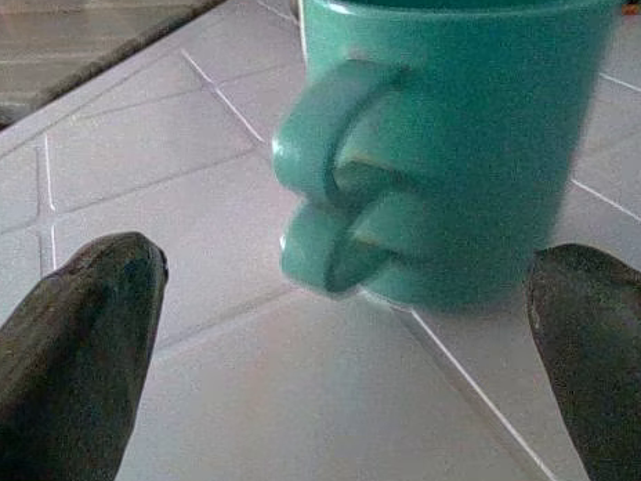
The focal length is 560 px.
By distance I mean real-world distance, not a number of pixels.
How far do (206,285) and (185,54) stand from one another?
0.999 ft

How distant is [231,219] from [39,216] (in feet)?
0.288

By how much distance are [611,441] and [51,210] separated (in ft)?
0.787

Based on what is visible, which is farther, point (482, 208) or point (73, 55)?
point (73, 55)

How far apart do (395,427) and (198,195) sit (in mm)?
149

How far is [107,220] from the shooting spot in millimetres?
241

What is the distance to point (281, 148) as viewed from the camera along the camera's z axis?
0.136m

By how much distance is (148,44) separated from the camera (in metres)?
0.492

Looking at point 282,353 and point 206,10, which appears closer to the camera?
point 282,353

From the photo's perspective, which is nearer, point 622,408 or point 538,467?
point 622,408

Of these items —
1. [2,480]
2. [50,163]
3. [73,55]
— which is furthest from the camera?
[73,55]

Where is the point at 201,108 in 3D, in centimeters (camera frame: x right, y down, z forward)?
(-7.3, -8.1, 34.7)

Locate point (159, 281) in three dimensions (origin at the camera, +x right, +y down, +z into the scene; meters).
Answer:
(-0.028, 0.007, 0.096)

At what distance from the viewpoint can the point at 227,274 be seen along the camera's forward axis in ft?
0.672

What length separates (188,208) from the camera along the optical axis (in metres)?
0.246

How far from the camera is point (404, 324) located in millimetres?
178

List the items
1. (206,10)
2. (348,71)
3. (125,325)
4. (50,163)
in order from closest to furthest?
1. (125,325)
2. (348,71)
3. (50,163)
4. (206,10)

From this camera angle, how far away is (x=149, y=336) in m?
0.091

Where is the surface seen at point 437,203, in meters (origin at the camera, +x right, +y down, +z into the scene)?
(0.031, -0.010, 0.149)

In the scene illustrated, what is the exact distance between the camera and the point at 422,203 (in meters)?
0.150

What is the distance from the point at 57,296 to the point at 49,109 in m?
0.341

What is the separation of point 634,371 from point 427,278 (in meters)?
0.094

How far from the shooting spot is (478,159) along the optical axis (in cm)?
14.2
